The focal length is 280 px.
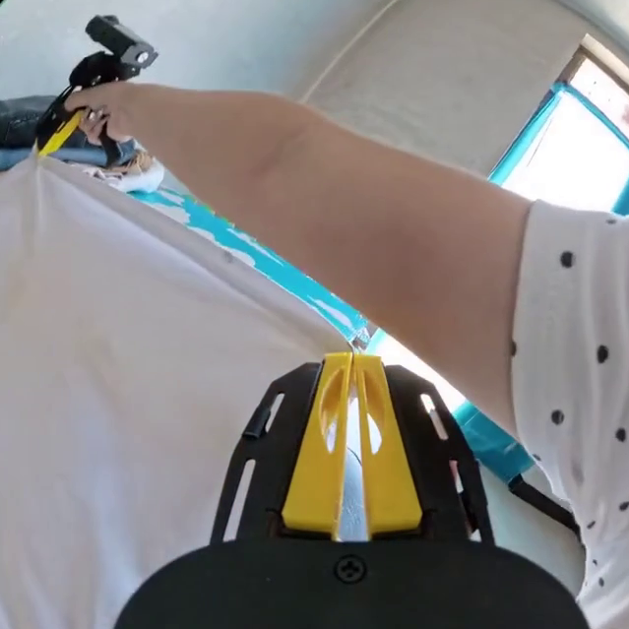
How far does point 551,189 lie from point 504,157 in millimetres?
416

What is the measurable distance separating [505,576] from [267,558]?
4.9 centimetres

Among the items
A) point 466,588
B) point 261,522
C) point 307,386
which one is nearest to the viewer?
point 466,588

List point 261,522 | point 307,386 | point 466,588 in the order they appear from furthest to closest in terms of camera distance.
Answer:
point 307,386
point 261,522
point 466,588

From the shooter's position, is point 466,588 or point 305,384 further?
point 305,384

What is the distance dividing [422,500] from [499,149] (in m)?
1.59

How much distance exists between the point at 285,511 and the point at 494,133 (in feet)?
5.36

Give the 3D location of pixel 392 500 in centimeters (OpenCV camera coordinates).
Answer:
(1.8, 4.6, 5.7)

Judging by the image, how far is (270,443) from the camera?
0.253ft

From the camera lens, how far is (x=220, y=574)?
0.127 ft

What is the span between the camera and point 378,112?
1.21 m

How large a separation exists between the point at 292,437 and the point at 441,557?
53 mm

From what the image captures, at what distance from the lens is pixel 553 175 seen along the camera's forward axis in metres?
1.12

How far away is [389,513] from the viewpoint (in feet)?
0.18

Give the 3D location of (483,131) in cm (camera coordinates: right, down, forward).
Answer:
(78.6, -94.9, 105.2)

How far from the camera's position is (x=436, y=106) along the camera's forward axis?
1.10m

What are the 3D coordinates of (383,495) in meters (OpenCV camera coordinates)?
(0.016, 0.046, 0.059)

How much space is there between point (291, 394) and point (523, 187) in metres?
1.79

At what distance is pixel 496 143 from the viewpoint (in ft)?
3.44

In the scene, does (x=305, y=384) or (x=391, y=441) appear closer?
(x=391, y=441)

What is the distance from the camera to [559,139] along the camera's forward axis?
1.04 m

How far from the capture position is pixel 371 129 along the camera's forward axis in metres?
1.24
